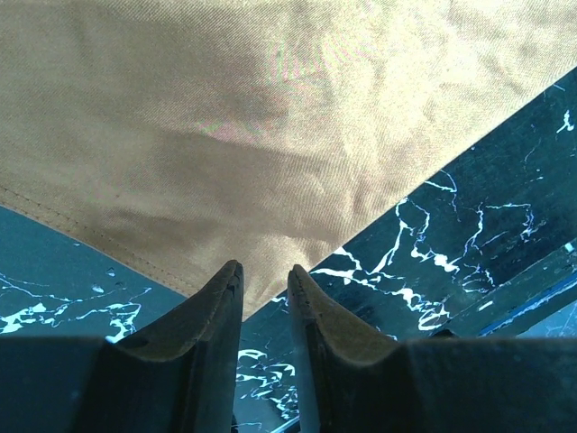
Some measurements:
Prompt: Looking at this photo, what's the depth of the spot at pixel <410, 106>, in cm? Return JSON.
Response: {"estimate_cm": 15.8}

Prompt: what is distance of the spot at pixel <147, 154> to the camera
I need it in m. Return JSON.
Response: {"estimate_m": 0.138}

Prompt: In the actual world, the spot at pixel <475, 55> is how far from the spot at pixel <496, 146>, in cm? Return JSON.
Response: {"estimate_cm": 6.4}

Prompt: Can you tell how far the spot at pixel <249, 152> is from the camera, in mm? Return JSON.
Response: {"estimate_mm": 149}

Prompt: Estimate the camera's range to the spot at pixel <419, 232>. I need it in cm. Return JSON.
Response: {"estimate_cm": 22.7}

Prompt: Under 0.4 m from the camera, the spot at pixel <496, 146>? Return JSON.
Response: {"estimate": true}

